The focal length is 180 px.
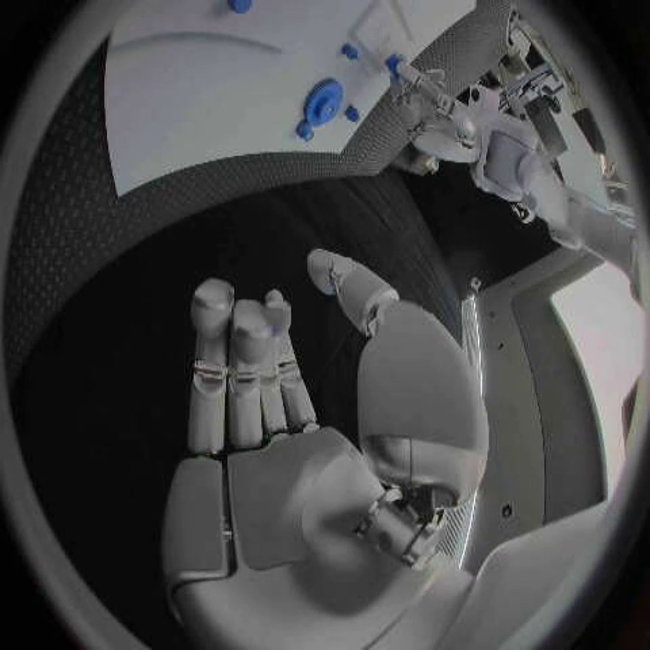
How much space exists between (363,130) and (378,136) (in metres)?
0.098

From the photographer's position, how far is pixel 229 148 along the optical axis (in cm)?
15.7

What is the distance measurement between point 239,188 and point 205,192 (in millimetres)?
60

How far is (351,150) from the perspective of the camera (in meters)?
0.370

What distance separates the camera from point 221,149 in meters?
0.150

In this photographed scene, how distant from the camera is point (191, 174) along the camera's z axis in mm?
146

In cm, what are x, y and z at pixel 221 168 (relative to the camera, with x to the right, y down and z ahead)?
(-12.2, -15.4, 17.4)

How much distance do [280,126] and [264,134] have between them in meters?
0.024

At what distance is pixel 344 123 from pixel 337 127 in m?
0.016

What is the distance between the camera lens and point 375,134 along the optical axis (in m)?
0.360

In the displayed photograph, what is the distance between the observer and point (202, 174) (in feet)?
0.519

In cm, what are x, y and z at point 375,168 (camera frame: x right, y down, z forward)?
(21.8, -48.7, 59.6)

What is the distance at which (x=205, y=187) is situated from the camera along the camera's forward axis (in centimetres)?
17.7

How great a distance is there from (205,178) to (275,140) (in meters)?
0.103

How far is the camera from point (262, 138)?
0.587ft

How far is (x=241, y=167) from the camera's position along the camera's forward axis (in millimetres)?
198

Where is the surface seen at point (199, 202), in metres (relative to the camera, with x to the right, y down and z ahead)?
(-0.158, -0.128, 0.189)

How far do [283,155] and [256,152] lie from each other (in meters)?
0.061
